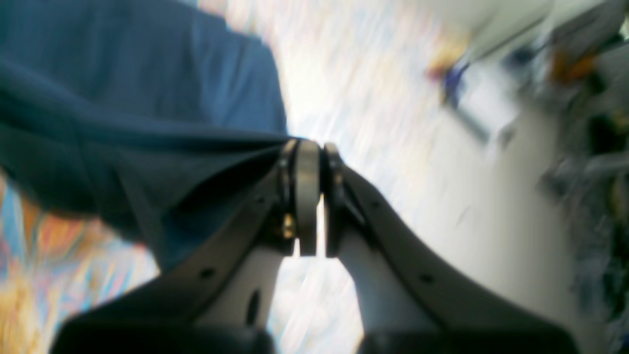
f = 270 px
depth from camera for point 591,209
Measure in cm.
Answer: Roughly 89.9 centimetres.
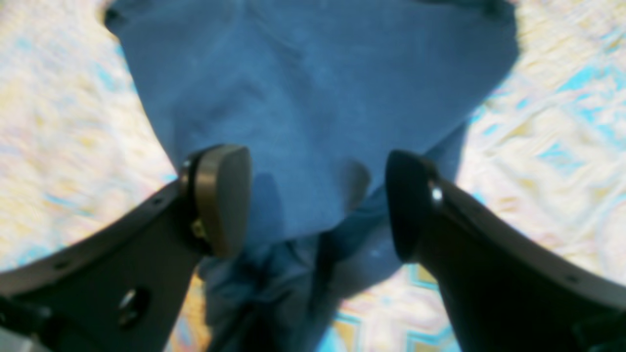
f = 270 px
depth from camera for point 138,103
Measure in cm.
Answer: Roughly 27.6 centimetres.
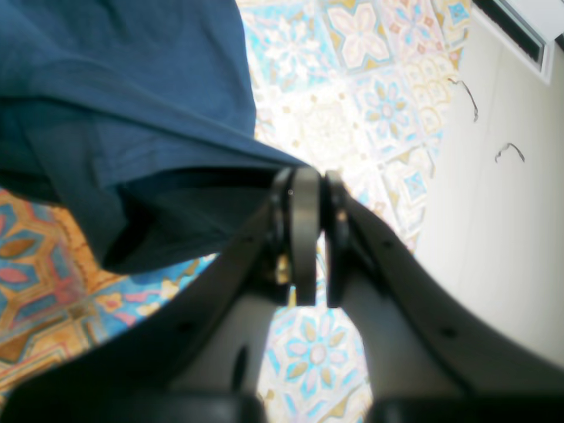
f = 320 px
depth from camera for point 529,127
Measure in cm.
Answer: Roughly 46.3 centimetres.
